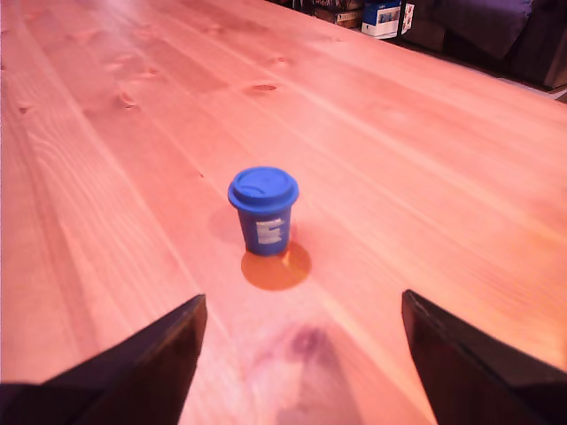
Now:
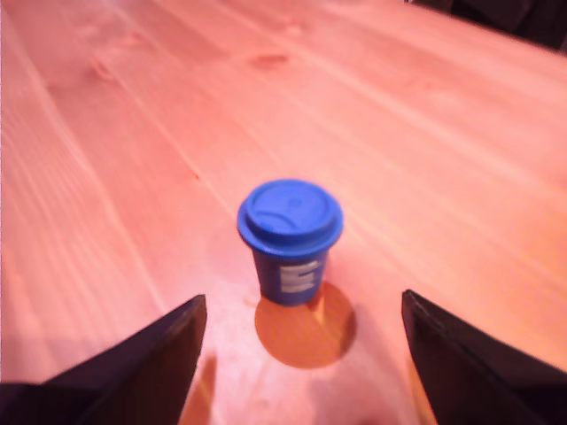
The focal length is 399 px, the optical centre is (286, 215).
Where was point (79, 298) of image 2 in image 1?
[119, 253]
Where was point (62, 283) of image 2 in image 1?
[107, 244]
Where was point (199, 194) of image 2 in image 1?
[203, 187]
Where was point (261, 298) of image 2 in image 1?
[246, 252]
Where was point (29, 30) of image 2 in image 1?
[63, 66]
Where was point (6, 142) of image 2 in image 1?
[56, 153]
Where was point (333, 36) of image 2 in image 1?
[314, 69]
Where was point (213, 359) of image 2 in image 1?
[214, 286]
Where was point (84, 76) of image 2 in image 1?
[112, 103]
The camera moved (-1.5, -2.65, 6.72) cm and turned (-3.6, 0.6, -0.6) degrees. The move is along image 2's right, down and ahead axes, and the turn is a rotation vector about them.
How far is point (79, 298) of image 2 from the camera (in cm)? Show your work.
In image 1: (119, 253)
Lens distortion: small
Without the rotation = (119, 253) rotated by (3.6, -0.6, 0.6) degrees = (114, 226)
Parallax in y = 226 − 298 = -72 px
Pixels from centre = 226 − 215 = 11 px
Depth = (focal length × move down − pixels from centre × move ahead) / parallax = (399 × (-2.65) − 11 × 6.72) / (-72) = (-1057.35 − 73.92) / (-72) = -1131.27 / (-72) = 15.7 cm
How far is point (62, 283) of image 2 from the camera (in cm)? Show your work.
In image 1: (107, 244)
Lens distortion: small
Without the rotation = (107, 244) rotated by (3.6, -0.6, 0.6) degrees = (102, 217)
Parallax in y = 217 − 283 = -66 px
Pixels from centre = 217 − 215 = 2 px
Depth = (focal length × move down − pixels from centre × move ahead) / parallax = (399 × (-2.65) − 2 × 6.72) / (-66) = (-1057.35 − 13.44) / (-66) = -1070.79 / (-66) = 16.2 cm
